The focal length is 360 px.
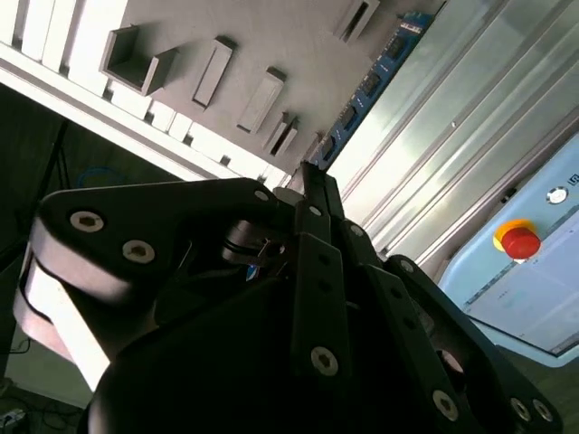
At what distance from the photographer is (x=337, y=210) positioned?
141 mm

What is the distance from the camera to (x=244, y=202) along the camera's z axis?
10.8 centimetres

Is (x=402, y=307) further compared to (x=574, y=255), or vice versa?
(x=574, y=255)

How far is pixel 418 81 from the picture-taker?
11.85 inches

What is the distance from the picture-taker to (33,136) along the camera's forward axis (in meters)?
1.195

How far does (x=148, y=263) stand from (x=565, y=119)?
0.375 metres

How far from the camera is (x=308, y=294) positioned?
8.1 cm

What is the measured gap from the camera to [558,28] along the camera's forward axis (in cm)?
27.6

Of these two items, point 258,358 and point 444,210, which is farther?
point 444,210

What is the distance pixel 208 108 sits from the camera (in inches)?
12.41

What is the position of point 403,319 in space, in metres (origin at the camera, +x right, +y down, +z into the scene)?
(0.028, 0.026, 0.088)

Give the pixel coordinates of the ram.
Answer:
[371,81]

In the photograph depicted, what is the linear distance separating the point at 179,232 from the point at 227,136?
253 millimetres

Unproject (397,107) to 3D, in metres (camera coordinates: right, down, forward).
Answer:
(0.095, -0.094, 0.313)

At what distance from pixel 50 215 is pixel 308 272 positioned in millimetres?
58

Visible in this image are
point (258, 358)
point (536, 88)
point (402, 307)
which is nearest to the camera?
point (258, 358)

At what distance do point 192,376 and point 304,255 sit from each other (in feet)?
0.141

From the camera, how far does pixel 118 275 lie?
0.224ft
